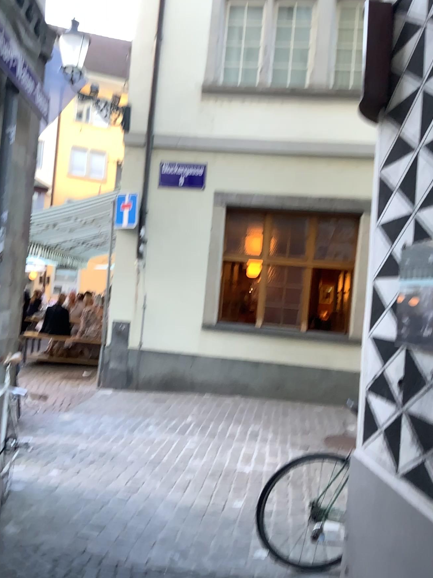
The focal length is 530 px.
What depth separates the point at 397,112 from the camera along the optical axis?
7.75 ft

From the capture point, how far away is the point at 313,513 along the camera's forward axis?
3246mm

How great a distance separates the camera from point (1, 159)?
3.31 metres

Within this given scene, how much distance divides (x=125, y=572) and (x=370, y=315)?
1776 mm

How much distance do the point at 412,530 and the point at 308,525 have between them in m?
1.62

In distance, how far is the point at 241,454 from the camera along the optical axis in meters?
4.85

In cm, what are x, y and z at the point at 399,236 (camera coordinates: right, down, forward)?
(78, -22, 223)

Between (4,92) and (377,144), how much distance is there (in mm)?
2289

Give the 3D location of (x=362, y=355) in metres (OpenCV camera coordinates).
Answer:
(0.70, 0.32, 2.54)

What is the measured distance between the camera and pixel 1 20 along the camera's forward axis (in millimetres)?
2959

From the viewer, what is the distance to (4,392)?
9.22 feet

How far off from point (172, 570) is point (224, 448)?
2250mm

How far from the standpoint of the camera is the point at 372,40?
2596mm

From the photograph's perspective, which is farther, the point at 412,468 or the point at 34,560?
the point at 34,560

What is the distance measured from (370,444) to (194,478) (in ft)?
7.30

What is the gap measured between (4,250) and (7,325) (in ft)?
1.64

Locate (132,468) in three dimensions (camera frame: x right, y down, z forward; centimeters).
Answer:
(-69, 149, 436)

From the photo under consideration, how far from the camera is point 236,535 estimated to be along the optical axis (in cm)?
326

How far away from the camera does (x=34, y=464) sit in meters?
4.20
